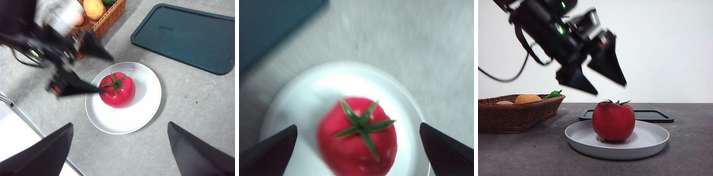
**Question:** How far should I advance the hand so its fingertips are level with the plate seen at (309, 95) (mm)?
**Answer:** 89

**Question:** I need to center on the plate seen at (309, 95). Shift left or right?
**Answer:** left

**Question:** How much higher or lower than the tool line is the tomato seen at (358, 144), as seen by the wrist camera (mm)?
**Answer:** down by 27

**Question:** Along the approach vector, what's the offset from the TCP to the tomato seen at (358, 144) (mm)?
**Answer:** 15

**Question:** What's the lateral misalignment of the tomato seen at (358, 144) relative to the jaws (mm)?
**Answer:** left by 2

